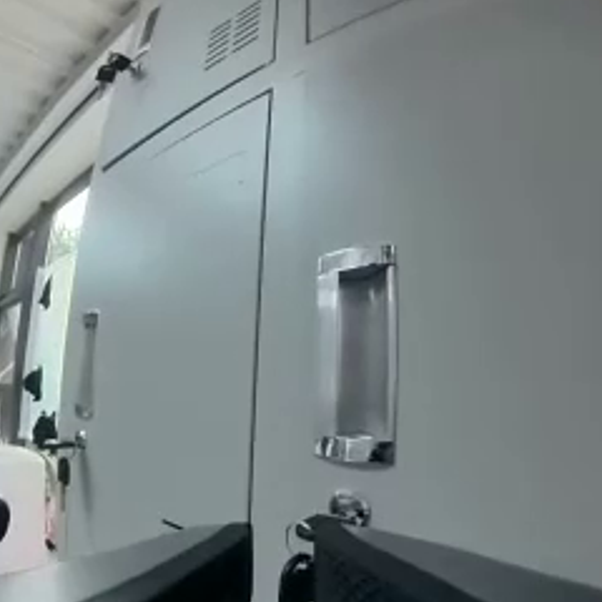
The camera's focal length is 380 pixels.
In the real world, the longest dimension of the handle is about 110 mm.
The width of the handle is 42 mm.
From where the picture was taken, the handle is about 186 mm away.
